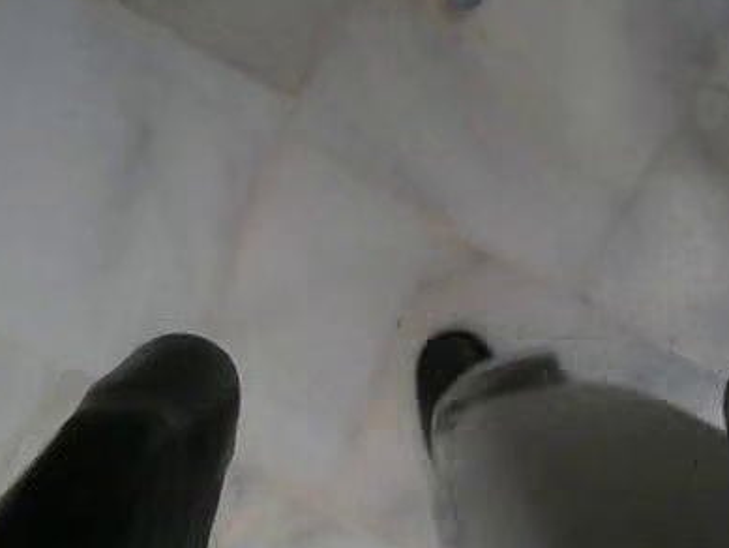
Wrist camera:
Question: How far is pixel column 371, row 303 from where the picture was taken? In cm, please.
Answer: 59.7 cm

Question: What's the camera's distance to pixel column 535, row 152? In cm, please.
Answer: 58.7 cm

Question: Distance of pixel column 525, row 91 from the lens? In cm, please.
Answer: 58.9 cm

Question: Along the viewing direction, how far away is pixel column 218, row 29? In cm, please.
Answer: 62.0 cm

Question: Could you tell me how far apart pixel column 662, row 14 and pixel column 218, row 29 really are? In cm, please.
Answer: 34.1 cm

